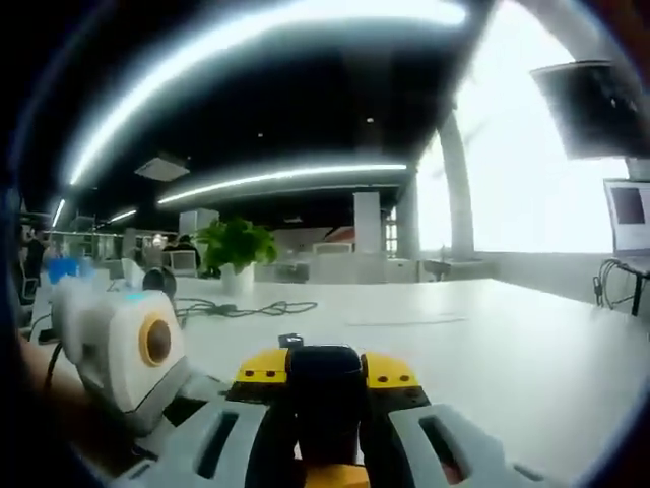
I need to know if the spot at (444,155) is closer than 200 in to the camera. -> yes
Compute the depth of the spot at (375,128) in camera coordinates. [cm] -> roughly 278.3 cm
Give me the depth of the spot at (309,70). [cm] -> roughly 162.9 cm
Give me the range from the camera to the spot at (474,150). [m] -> roughly 1.637 m
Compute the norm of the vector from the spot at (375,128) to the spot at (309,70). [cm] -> roughly 144.0 cm
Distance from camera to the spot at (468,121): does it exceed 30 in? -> yes
